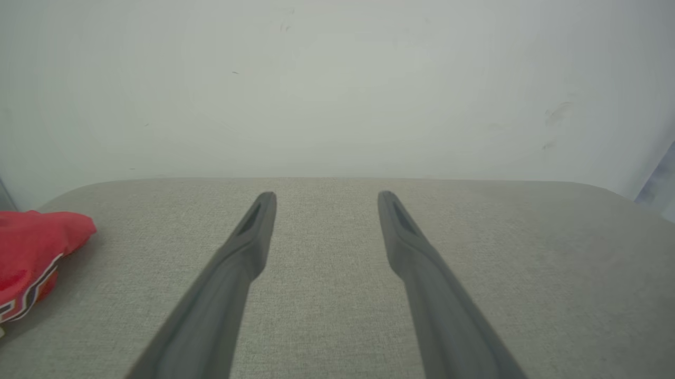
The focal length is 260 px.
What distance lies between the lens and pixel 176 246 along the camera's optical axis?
28.7 centimetres

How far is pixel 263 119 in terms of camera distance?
0.598 meters

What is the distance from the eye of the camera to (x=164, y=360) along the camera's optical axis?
0.164ft

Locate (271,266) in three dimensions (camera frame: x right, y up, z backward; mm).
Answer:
(-66, -90, -269)

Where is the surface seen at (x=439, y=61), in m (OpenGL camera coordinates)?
(0.236, 0.271, -0.585)

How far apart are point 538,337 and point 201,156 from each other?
67.5 centimetres

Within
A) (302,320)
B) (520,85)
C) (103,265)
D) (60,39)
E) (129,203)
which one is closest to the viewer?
(302,320)

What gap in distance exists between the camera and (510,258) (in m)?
0.300

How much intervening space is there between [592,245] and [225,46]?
703 mm

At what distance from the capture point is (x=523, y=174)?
76.1 cm

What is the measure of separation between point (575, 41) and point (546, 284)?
2.189ft

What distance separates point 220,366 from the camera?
5.8cm

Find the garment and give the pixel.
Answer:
[31,253]

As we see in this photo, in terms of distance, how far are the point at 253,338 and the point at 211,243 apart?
0.431ft

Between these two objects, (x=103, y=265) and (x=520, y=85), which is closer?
(x=103, y=265)

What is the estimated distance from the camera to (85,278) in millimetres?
242

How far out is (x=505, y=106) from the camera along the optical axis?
25.79 inches

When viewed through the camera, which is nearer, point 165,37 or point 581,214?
point 581,214
